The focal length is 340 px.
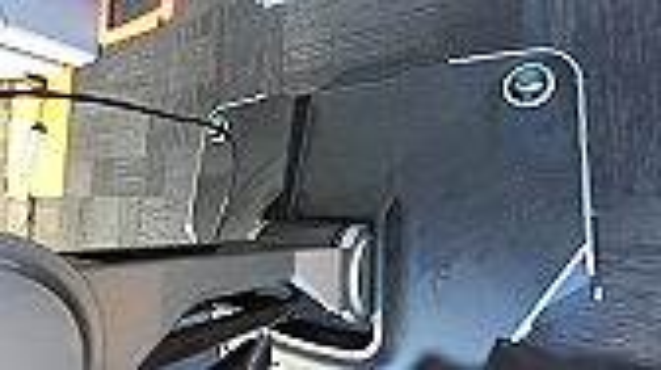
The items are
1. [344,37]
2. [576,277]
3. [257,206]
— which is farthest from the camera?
[344,37]

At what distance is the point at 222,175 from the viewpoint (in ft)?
2.232

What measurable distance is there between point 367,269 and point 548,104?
0.301 meters

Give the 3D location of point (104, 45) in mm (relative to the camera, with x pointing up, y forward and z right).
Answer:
(604, 1440, -915)

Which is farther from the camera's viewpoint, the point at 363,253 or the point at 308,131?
the point at 308,131

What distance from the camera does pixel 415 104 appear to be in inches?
20.05

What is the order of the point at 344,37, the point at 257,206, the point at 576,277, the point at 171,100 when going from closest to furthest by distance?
the point at 576,277, the point at 257,206, the point at 344,37, the point at 171,100

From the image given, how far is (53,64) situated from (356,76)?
4.698 ft

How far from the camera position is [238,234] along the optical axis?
62.7 centimetres

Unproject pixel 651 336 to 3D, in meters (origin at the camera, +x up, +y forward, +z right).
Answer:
(-0.240, 0.551, 0.534)

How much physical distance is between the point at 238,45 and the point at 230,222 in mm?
671

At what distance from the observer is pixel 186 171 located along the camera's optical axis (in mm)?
1153

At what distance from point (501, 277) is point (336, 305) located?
0.200 meters

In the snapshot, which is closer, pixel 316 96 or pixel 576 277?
pixel 576 277

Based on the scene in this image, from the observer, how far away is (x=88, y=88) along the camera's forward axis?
150.3 cm

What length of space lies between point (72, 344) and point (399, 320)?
1.254ft

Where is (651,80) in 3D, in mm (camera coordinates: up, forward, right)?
(181, 574, 556)

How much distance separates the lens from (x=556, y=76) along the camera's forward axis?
41.6cm

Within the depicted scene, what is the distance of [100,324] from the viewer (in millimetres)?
172

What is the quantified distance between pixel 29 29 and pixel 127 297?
59.42 inches

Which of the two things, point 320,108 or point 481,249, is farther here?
point 320,108

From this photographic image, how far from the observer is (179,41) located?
121.1cm

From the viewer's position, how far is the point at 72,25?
1.332 meters
